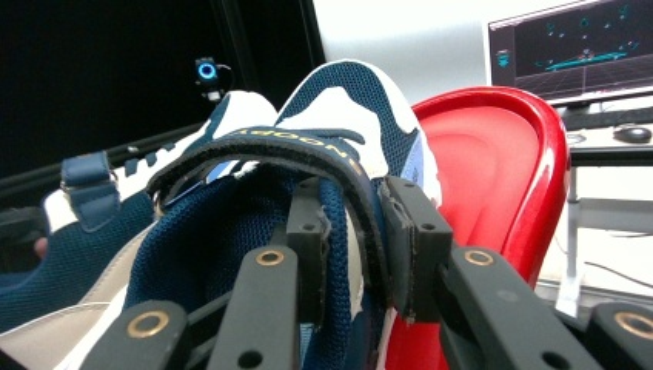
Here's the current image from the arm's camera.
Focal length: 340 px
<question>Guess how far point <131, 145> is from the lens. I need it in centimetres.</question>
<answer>107.0 cm.</answer>
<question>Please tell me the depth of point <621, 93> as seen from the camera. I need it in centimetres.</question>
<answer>119.3 cm.</answer>
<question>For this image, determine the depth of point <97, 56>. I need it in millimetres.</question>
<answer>1011 mm.</answer>
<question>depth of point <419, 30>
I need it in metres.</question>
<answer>1.418 m.</answer>
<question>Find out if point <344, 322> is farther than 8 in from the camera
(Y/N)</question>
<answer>N.</answer>
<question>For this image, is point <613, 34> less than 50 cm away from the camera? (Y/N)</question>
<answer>N.</answer>
